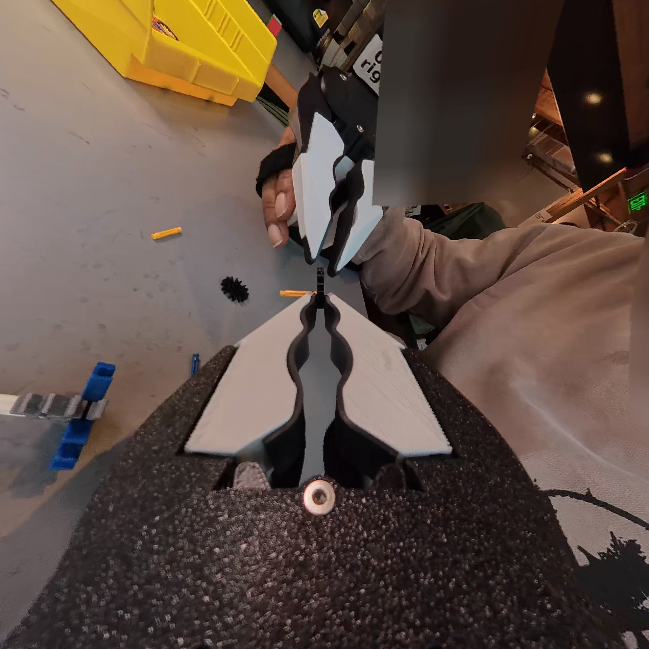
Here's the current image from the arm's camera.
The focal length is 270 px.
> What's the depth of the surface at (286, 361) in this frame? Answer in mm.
Approximately 90 mm.
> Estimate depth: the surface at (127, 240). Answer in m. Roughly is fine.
Close to 0.17 m.
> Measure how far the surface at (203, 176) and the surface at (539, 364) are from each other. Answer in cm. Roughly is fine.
They're about 36 cm apart.
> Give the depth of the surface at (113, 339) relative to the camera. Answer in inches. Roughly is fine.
6 in.
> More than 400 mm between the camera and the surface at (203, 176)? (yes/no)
No
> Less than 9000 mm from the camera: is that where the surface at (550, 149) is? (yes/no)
Yes
